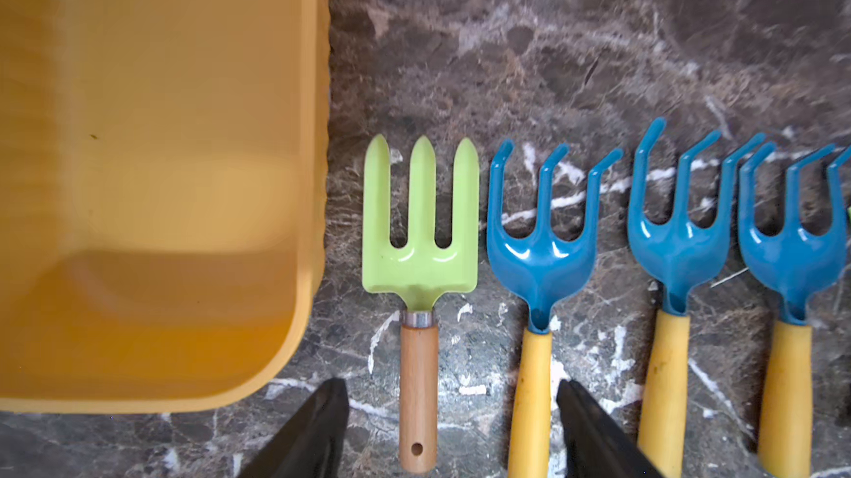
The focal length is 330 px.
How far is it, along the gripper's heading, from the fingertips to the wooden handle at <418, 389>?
The approach depth from the fingertips to the wooden handle at <418, 389> is about 5.9 centimetres.
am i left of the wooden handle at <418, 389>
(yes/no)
No
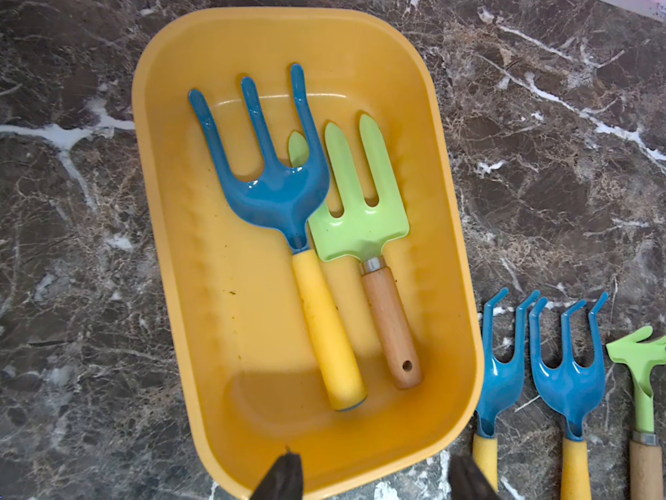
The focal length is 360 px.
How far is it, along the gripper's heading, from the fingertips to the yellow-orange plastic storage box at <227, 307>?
The approach depth from the fingertips to the yellow-orange plastic storage box is about 13.9 centimetres.
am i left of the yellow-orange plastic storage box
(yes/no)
No
